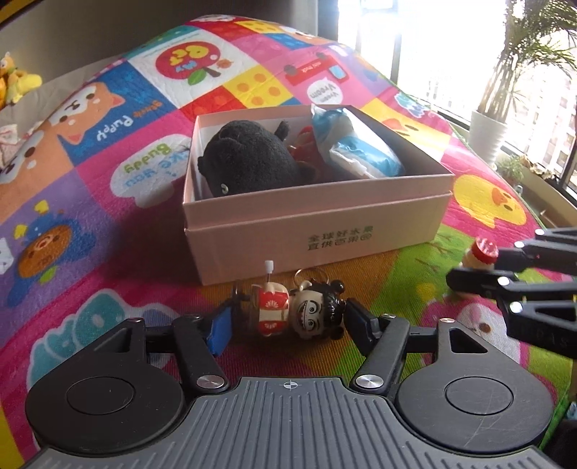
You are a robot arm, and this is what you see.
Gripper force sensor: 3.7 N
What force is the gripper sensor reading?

3.7 N

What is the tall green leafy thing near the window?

It is a potted plant.

what depth is the blue-white plastic pouch at (356, 148) at
(Unit: mm)

186

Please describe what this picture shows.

A robot's gripper holds a clear bottle lying on its side in front of a pink box of items on a colourful patterned mat, with another gripper at the right.

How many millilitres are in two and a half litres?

2,500 millilitres

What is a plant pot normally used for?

It is used to hold soil and a growing plant.

What is the distance between point (496, 163) and the white plant pot at (486, 133), measured point to point (mm)?

283

